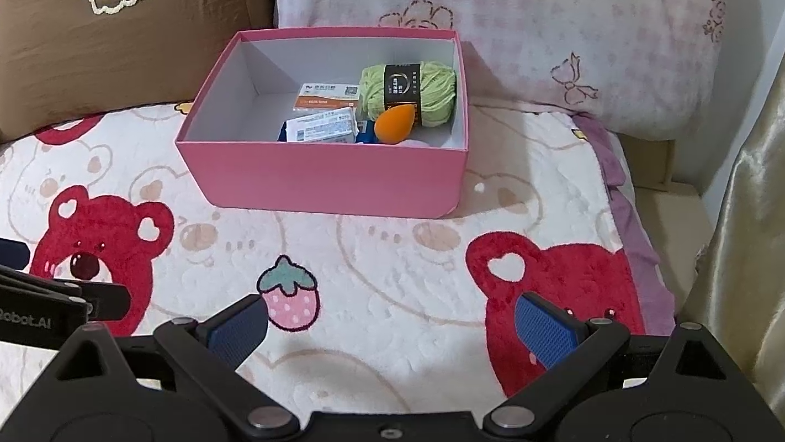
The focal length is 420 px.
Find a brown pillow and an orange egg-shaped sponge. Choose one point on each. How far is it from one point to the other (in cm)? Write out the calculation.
Brown pillow: pixel (118, 13), depth ~ 42.6 cm
Orange egg-shaped sponge: pixel (394, 122), depth ~ 43.8 cm
Difference across the image ~ 40.5 cm
Depth difference = 43.8 - 42.6 = 1.2 cm
Straight-line distance = sqrt(difference across the image**2 + depth difference**2) = sqrt(40.5**2 + 1.2**2) = 40.5 cm
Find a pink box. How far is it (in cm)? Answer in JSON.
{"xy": [244, 100], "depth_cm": 49.2}
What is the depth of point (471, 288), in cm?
37.0
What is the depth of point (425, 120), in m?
0.459
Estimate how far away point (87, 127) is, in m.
0.518
